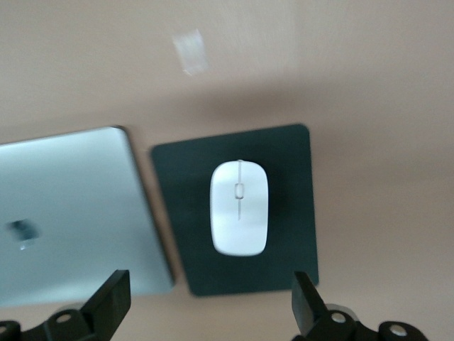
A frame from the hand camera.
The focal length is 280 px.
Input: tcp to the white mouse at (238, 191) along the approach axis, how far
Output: 11.7 centimeters.
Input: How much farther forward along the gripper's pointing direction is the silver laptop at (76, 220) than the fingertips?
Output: 14.4 centimeters.
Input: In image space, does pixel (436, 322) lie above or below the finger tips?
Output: Below.
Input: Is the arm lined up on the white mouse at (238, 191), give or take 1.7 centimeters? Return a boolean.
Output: False
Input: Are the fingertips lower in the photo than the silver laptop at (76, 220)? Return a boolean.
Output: True.
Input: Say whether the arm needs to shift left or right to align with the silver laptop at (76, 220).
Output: Left.
